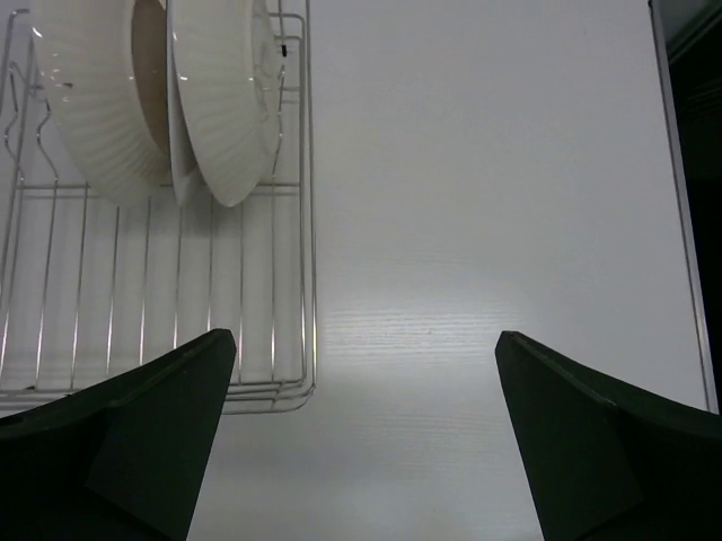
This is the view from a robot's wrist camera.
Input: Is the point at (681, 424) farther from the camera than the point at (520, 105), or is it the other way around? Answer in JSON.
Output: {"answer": "point at (520, 105)"}
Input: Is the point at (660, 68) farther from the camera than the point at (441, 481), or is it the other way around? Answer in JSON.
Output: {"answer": "point at (660, 68)"}
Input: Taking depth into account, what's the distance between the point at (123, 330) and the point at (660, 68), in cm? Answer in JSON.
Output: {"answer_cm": 67.6}
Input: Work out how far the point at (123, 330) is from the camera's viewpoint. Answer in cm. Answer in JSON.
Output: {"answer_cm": 42.7}
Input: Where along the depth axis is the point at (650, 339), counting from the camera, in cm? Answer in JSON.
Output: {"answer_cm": 46.5}
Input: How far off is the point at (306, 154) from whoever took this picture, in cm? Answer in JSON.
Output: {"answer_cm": 47.6}
